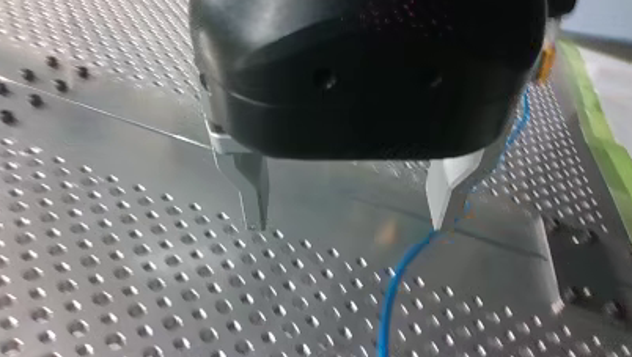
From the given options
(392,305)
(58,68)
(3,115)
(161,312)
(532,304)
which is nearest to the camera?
(161,312)

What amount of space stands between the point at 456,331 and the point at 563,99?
48.6 cm

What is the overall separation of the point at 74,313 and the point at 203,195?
118mm

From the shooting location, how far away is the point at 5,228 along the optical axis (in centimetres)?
27.2

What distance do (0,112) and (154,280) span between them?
7.58 inches

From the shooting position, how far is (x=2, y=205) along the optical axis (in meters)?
0.286

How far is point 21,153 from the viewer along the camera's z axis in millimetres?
327

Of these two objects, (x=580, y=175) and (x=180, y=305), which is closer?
(x=180, y=305)

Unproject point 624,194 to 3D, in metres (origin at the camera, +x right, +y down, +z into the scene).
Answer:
(0.309, 0.016, 0.479)

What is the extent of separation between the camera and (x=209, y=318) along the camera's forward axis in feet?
0.839

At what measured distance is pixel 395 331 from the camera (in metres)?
0.277

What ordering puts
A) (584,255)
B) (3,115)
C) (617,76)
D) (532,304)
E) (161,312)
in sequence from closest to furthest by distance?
(161,312) < (532,304) < (3,115) < (584,255) < (617,76)

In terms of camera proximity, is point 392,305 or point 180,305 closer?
point 180,305

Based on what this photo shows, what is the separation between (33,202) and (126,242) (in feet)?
0.215

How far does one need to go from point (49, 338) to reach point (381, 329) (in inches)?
6.84

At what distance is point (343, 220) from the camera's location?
0.348m

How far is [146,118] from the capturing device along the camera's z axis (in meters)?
0.393

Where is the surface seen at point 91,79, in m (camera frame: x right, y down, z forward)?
(-0.196, -0.087, 0.423)

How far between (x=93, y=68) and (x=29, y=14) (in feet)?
0.410

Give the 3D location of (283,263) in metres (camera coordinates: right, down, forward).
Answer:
(-0.020, 0.054, 0.300)

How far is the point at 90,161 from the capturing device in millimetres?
336

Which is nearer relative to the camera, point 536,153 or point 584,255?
point 584,255

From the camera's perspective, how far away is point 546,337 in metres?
0.301
